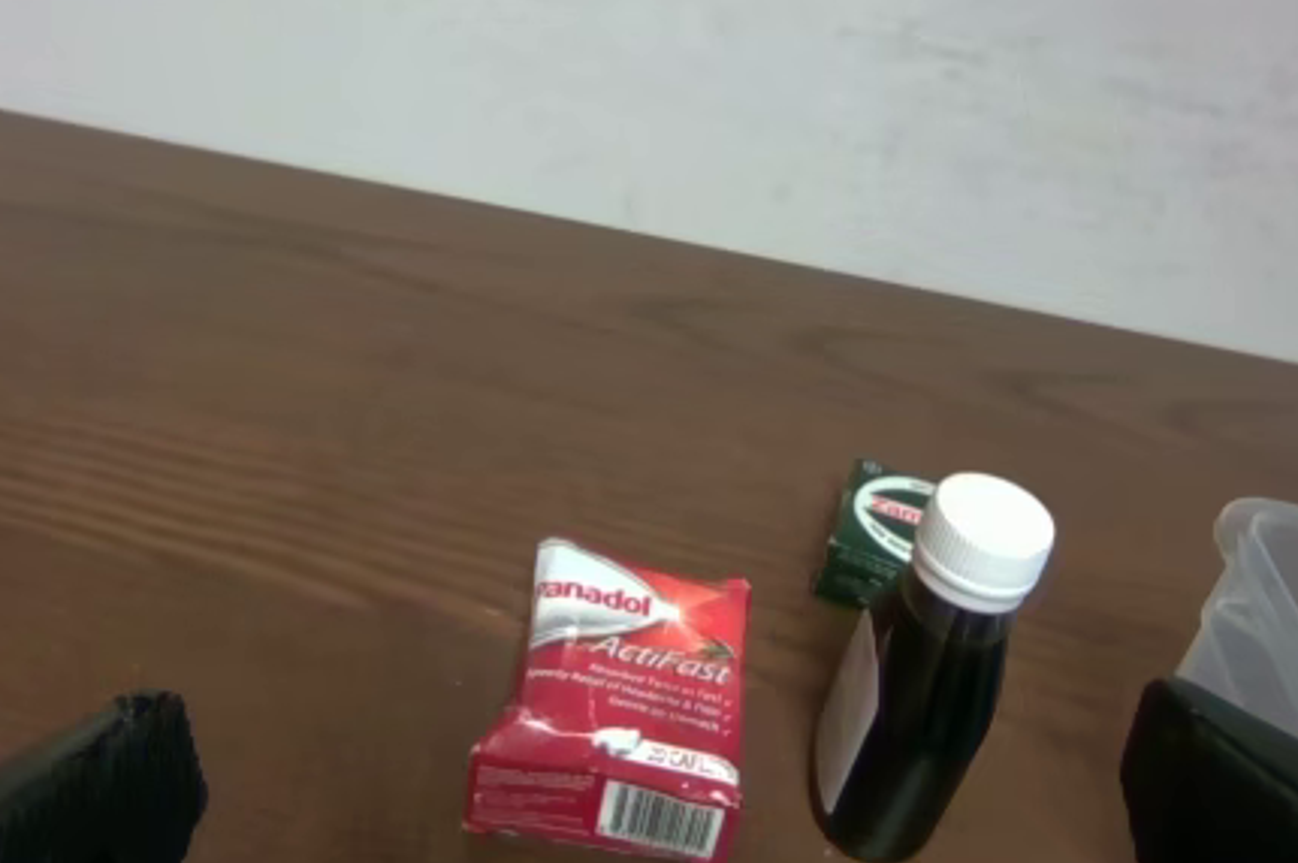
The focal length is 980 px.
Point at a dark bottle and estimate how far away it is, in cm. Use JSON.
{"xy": [916, 686], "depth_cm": 24.0}
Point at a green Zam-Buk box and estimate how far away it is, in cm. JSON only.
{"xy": [882, 502], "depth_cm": 37.3}
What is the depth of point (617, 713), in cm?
25.8
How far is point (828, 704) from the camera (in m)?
0.29
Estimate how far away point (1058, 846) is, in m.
0.29
